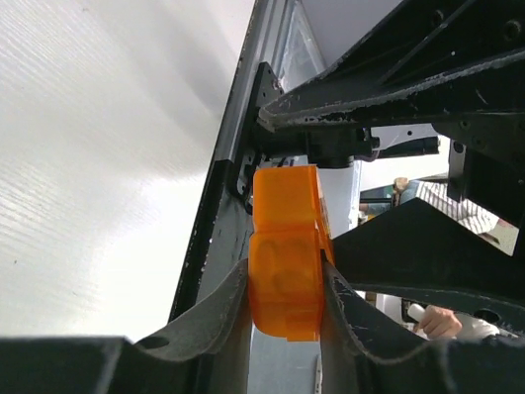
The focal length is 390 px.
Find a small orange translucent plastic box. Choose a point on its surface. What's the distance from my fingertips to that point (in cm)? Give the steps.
Where the fingertips would meet: at (287, 266), depth: about 14.9 cm
Small orange translucent plastic box: at (292, 233), depth: about 12.9 cm
Ahead = object depth - fingertip depth = 12.9 - 14.9 = -2.0 cm
Right of the fingertips: about 0.2 cm
Down from the fingertips: about -1.4 cm
Distance = sqrt(ahead^2 + right^2 + down^2) = sqrt((-2.0)^2 + 0.2^2 + (-1.4)^2) = 2.4 cm
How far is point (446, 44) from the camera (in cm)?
12.6
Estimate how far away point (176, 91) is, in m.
0.366
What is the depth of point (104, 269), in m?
0.286
